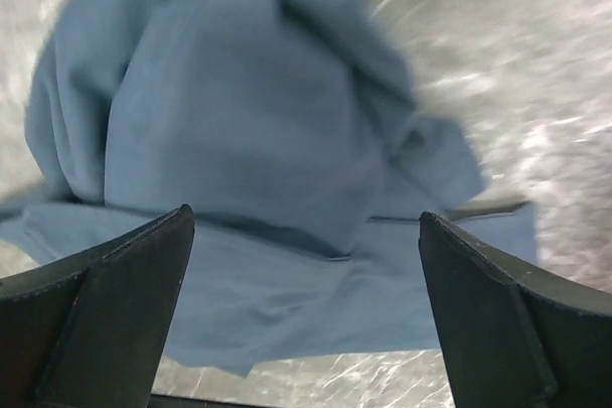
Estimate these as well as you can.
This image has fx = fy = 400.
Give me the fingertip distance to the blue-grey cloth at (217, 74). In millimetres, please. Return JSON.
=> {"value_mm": 73}
